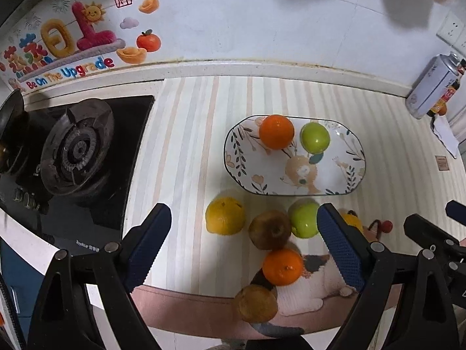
(1) Does the yellow citrus seen at (225, 214) have a width below 29 mm? Answer in JSON.
Solution: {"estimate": false}
(2) How must the yellow citrus seen at (225, 214) translate in the camera frame (left/right, up/down, forward/back) to arrive where the brown apple seen at (269, 229) is? (Unit: millimetres) Positive means right and down and forward. Answer in JSON.
Solution: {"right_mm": 63, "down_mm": 21, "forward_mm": -6}
